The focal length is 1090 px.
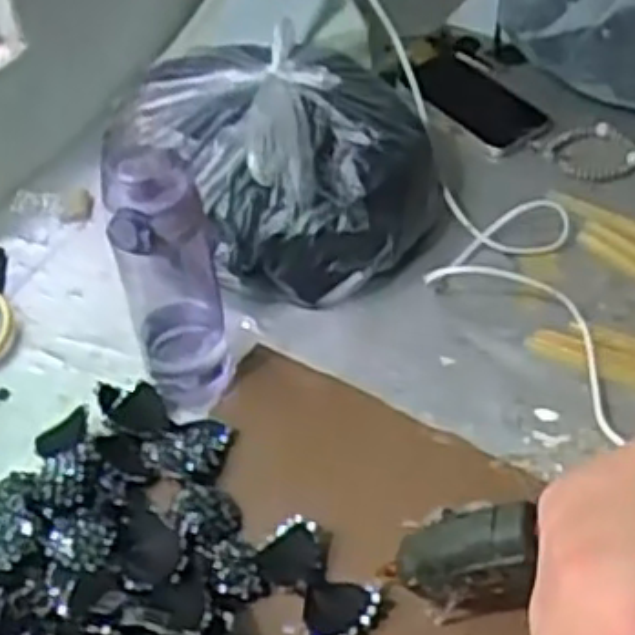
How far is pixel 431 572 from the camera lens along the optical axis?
0.67 m

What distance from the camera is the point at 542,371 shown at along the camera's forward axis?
864 millimetres

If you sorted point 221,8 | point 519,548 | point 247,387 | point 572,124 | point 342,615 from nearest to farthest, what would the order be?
point 519,548 < point 342,615 < point 247,387 < point 572,124 < point 221,8

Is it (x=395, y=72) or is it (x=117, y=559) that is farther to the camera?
(x=395, y=72)

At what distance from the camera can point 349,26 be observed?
111.2 cm

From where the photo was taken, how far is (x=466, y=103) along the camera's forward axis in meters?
1.11

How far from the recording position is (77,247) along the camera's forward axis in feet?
3.30

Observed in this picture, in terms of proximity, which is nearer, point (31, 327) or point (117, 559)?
point (117, 559)

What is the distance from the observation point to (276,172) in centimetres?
88.1

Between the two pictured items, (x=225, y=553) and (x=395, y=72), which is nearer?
(x=225, y=553)

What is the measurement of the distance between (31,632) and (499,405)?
397 millimetres

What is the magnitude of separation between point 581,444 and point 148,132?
17.34 inches

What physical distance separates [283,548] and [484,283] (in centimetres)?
29.5

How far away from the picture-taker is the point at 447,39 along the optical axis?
3.866 feet

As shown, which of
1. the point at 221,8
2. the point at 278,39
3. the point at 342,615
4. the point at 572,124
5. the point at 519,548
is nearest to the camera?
the point at 519,548

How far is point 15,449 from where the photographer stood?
84.4cm

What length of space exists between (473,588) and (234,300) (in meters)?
0.35

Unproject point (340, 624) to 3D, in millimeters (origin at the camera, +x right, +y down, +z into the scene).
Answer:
(15, 202, 718)

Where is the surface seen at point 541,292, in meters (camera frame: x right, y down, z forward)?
(0.182, -0.020, 0.892)

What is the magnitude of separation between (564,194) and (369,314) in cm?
22.5

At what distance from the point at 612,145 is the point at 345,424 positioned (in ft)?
1.34

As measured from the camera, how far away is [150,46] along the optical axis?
1254 mm

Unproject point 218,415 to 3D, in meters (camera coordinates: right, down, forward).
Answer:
(-0.078, 0.076, 0.852)
